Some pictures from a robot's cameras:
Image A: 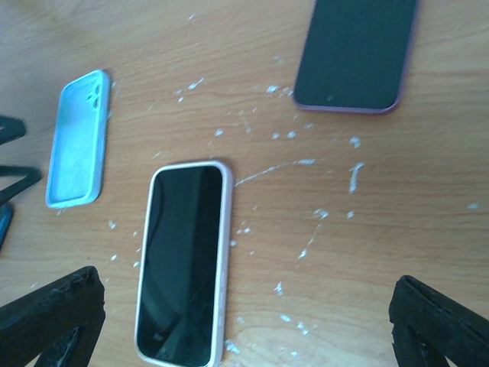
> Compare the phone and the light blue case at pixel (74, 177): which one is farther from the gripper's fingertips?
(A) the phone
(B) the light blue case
B
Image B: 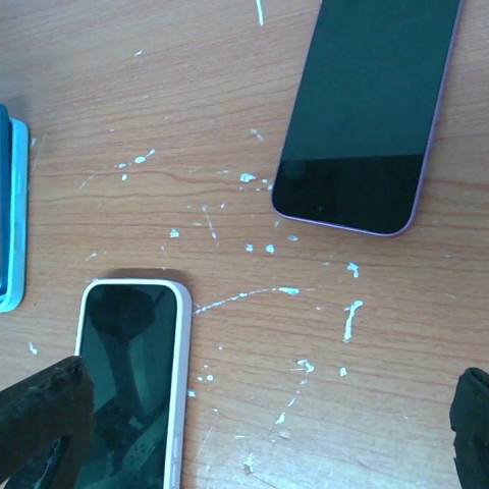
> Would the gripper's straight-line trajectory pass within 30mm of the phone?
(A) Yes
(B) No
B
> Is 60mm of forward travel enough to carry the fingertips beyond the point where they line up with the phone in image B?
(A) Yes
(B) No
B
